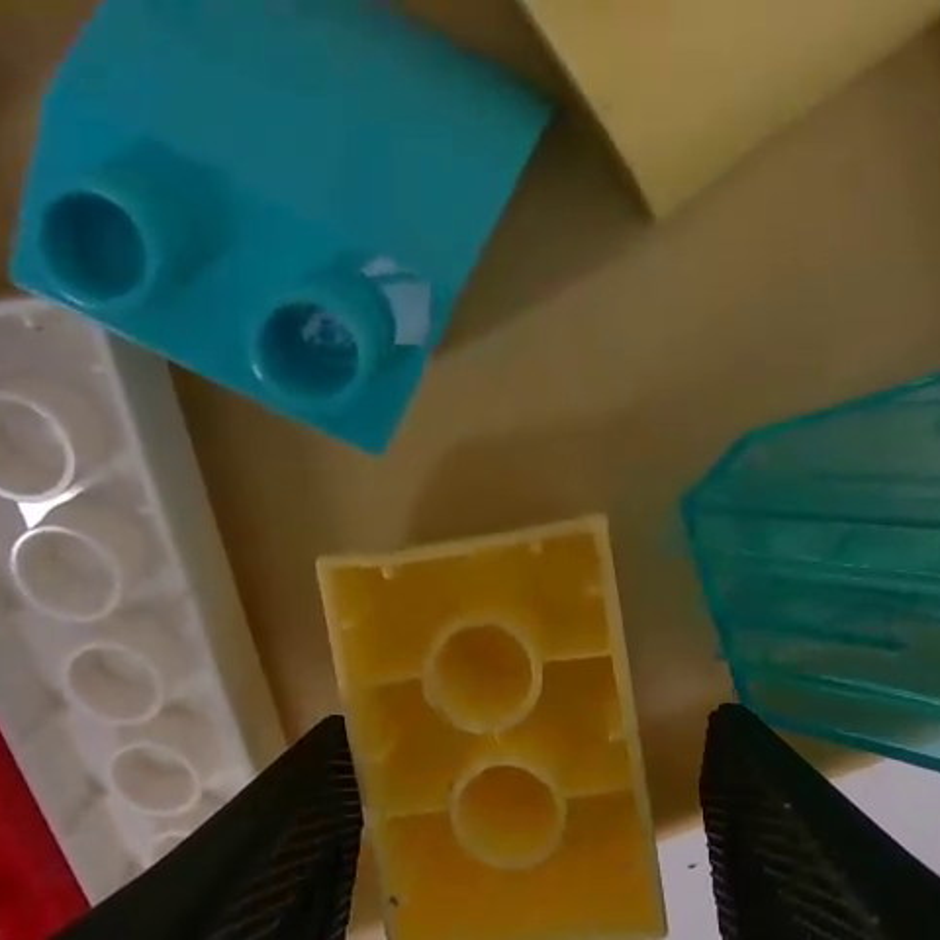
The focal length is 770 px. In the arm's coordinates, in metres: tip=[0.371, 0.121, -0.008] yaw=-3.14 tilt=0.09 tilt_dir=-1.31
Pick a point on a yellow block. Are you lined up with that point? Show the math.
Yellow block: pixel (500, 735)
Where the gripper would land: (535, 754)
Offset right in the image ≈ -0.003 m
Offset up in the image ≈ 0.012 m
Image right, in the arm's axes = (cos(yaw), sin(yaw)) = (cos(-3.14), sin(-3.14)) = (-1.000, -0.002)
Image up, in the arm's axes = (-sin(yaw), cos(yaw)) = (0.002, -1.000)
Move = offset right * image right + offset up * image up = -0.003 * (-1.000, -0.002) + 0.012 * (0.002, -1.000) = (0.003, -0.012) m
Target = tip + move = (0.371, 0.121) + (0.003, -0.012) = (0.374, 0.109) m
Distance to move = sqrt(0.003^2 + (-0.012)^2) = 0.012 m
Lined up (within 0.02 m)? 0.012 < 0.02, so yes
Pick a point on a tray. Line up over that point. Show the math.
Tray: pixel (672, 343)
Where the gripper would land: (535, 754)
Offset right in the image ≈ 0.016 m
Offset up in the image ≈ 0.049 m
Image right, in the arm's axes = (cos(yaw), sin(yaw)) = (cos(-3.14), sin(-3.14)) = (-1.000, -0.002)
Image up, in the arm's axes = (-sin(yaw), cos(yaw)) = (0.002, -1.000)
Move = offset right * image right + offset up * image up = 0.016 * (-1.000, -0.002) + 0.049 * (0.002, -1.000) = (-0.016, -0.049) m
Target = tip + move = (0.371, 0.121) + (-0.016, -0.049) = (0.355, 0.072) m
Distance to move = sqrt((-0.016)^2 + (-0.049)^2) = 0.052 m
Lined up before moving (within 0.02 m)? 0.052 >= 0.02, so no
